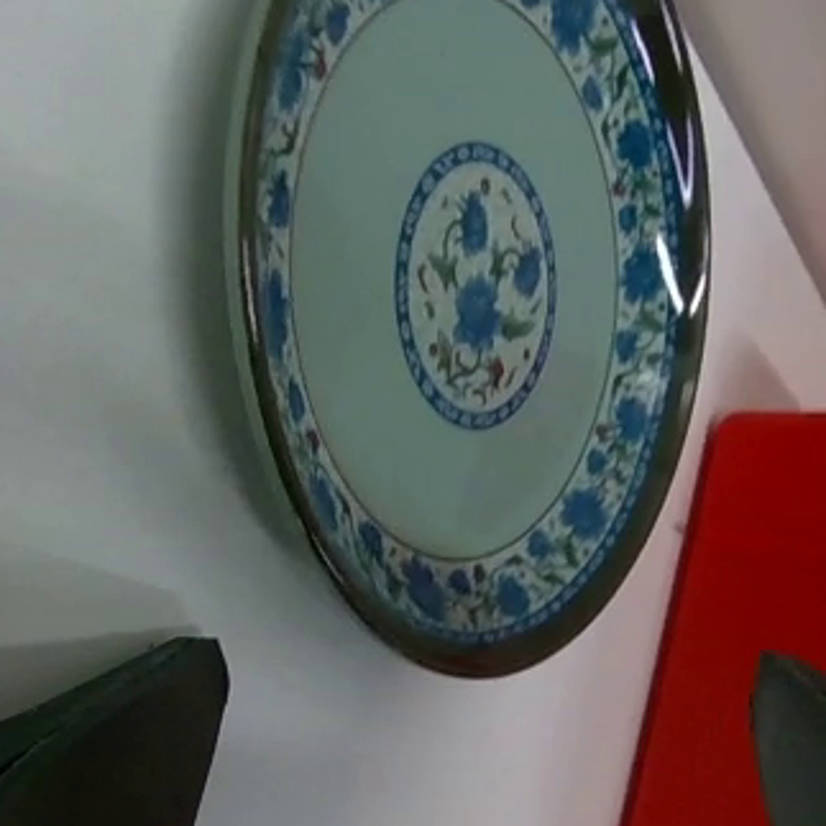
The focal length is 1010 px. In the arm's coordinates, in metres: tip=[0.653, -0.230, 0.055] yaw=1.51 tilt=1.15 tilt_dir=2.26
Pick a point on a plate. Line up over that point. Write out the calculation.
Plate: pixel (471, 164)
Spot straight below the gripper: (316, 636)
Error right in the image ~ 0.040 m
Error up in the image ~ 0.079 m
Image right, in the arm's axes = (cos(yaw), sin(yaw)) = (cos(1.51), sin(1.51)) = (0.061, 0.998)
Image up, in the arm's axes = (-sin(yaw), cos(yaw)) = (-0.998, 0.061)
Move = error right * image right + error up * image up = 0.040 * (0.061, 0.998) + 0.079 * (-0.998, 0.061) = (-0.076, 0.045) m
New position = tip + move = (0.653, -0.230) + (-0.076, 0.045) = (0.577, -0.185) m
Distance to move = sqrt((-0.076)**2 + 0.045**2) = 0.088 m
Lined up already (within 0.02 m)? 0.088 >= 0.02, so no
